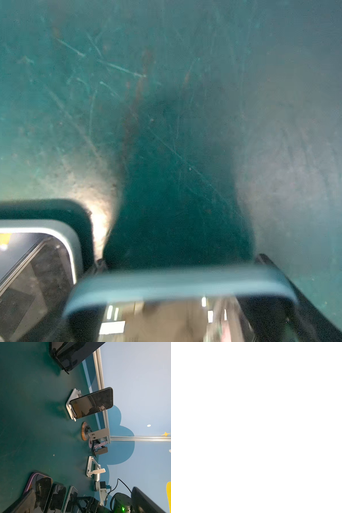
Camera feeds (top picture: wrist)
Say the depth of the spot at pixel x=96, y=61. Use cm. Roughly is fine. Somewhere near 8 cm.
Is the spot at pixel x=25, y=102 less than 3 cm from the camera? No.
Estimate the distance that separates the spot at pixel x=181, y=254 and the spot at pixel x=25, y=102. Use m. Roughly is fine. About 0.09 m, straight-line.
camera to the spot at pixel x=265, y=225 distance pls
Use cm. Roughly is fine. 10 cm from the camera.
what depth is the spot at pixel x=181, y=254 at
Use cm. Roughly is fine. That's 10 cm.
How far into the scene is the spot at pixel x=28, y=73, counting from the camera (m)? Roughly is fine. It's roughly 0.08 m from the lens.
